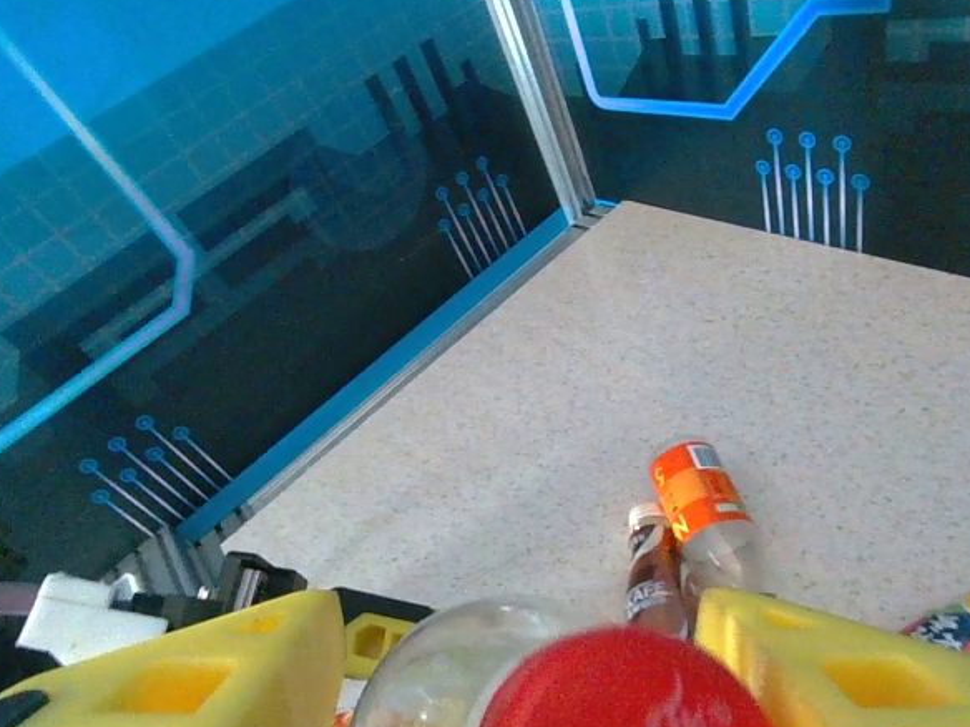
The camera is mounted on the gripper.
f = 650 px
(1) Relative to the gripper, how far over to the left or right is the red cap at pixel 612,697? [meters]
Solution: right by 0.009
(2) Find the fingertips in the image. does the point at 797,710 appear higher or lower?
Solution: lower
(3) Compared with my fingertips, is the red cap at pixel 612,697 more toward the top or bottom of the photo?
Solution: bottom
